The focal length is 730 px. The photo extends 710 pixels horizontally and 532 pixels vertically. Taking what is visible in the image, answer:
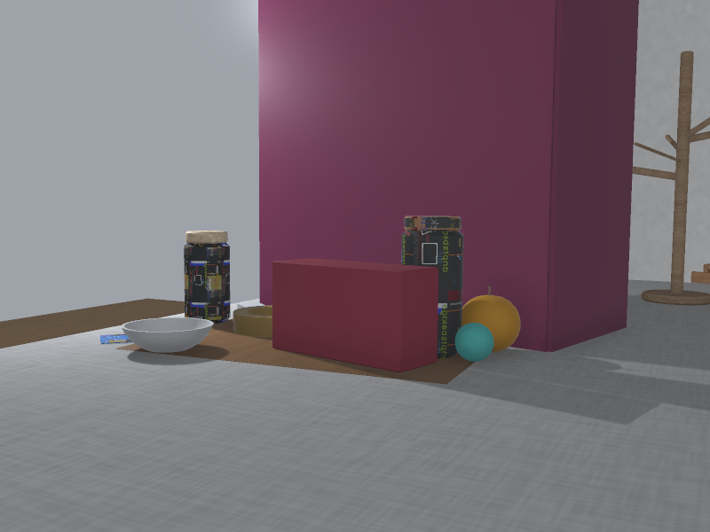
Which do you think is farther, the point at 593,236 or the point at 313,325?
the point at 593,236

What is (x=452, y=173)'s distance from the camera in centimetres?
86.9

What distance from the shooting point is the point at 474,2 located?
83.6cm

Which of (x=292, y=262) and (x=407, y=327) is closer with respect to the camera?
(x=407, y=327)

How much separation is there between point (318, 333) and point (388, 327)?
9.4cm

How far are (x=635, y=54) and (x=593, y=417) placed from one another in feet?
1.883

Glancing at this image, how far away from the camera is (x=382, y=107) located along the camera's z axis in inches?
36.66

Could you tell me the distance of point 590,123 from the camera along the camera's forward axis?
2.774 ft

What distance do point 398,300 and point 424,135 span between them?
279 millimetres

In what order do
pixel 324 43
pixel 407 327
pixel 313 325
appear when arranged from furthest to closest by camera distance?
pixel 324 43, pixel 313 325, pixel 407 327

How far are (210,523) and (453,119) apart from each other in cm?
61.1

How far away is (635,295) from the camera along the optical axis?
4.330ft

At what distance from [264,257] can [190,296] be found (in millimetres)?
156

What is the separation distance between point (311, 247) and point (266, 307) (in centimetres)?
11.4

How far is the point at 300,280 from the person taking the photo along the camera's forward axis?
77.7 cm

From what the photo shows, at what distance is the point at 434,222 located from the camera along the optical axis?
0.748 m

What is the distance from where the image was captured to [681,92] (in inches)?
47.78

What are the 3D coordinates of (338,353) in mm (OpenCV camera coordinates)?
(-17, 89, 748)

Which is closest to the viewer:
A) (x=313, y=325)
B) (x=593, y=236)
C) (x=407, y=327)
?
(x=407, y=327)

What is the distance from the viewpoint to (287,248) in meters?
1.058

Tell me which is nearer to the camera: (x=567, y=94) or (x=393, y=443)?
(x=393, y=443)

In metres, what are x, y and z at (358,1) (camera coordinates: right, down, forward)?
(0.004, -0.343, 0.946)

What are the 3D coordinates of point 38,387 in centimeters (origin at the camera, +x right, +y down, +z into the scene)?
(-27.6, 10.6, 63.7)
